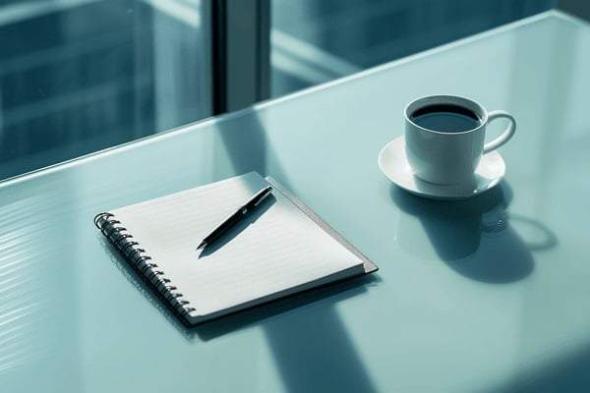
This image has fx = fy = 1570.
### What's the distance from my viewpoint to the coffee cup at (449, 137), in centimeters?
About 162.2 cm from the camera.

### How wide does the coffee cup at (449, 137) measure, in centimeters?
9.4 cm or so.

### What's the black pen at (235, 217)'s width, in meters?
My estimate is 0.010 m.

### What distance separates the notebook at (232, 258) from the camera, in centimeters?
154.9 cm.

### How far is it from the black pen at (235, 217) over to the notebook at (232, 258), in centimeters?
Roughly 6.3 cm in a straight line.

